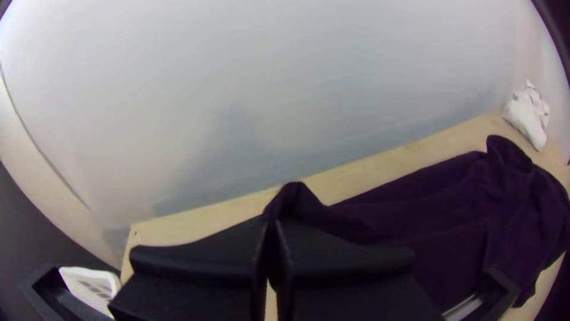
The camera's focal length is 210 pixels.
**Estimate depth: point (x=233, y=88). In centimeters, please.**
The camera is 35 centimeters from point (x=233, y=88).

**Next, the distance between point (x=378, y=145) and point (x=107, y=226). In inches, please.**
Best guess: 38 inches.

